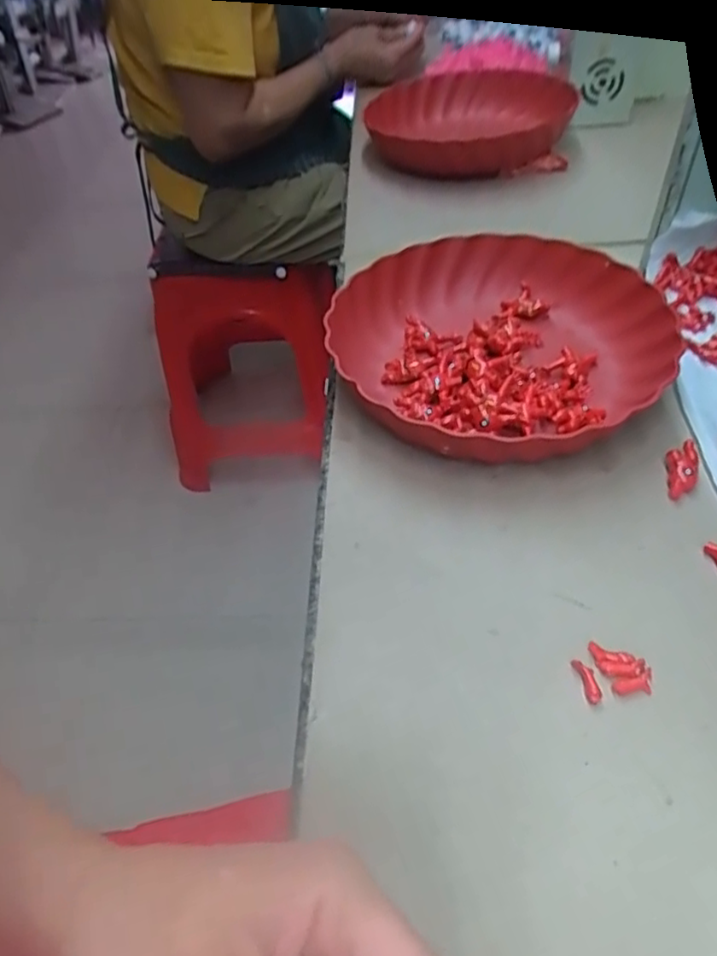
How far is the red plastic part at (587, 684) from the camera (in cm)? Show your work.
Edges: (576, 659), (597, 705)
Physical span ≈ 2.6 cm
Span in pixels = √((597 - 576)² + (705 - 659)²) = 51 px
Focal length ≈ 650 px
Distance = focal length × physical span / span in pixels = 650 × 2.6 / 51 = 33.1 cm
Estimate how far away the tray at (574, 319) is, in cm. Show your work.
Edges: (325, 346), (683, 346)
Physical span ≈ 26.7 cm
Span in pixels = 683 - 325 = 358 px
Distance = focal length × physical span / span in pixels = 650 × 26.7 / 358 = 48.5 cm
